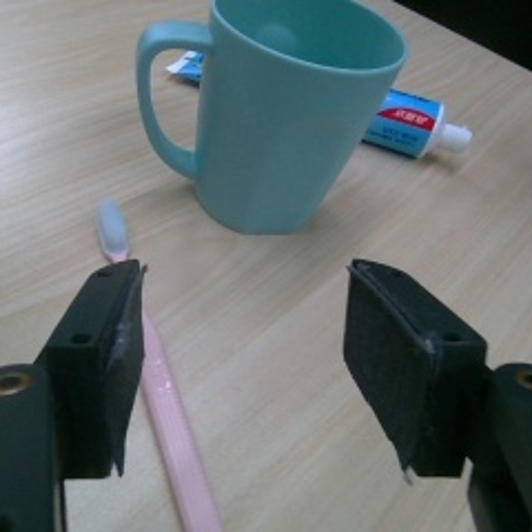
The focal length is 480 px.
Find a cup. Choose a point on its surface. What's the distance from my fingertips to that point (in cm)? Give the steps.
Where the fingertips would meet: at (241, 298), depth ≈ 11.4 cm
Cup: at (295, 147), depth ≈ 20.9 cm
Forward = object depth - fingertip depth = 20.9 - 11.4 = 9.5 cm
Right of the fingertips ≈ 3.2 cm
Down from the fingertips ≈ -5.9 cm
Distance = √(forward² + right² + down²) = √(9.5² + 3.2² + (-5.9)²) = 11.6 cm
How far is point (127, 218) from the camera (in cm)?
25.0
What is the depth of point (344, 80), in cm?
18.1
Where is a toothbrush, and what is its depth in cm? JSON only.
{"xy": [193, 499], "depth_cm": 16.7}
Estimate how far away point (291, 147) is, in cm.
20.9
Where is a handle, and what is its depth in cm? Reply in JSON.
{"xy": [169, 36], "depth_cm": 19.6}
